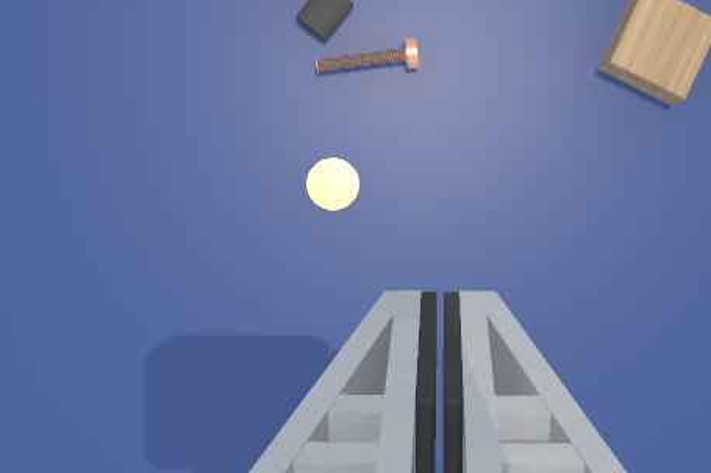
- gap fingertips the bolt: 22.6 cm
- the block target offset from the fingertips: right: 8.0 cm, then up: 0.3 cm, then forward: 22.5 cm
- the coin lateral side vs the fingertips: left
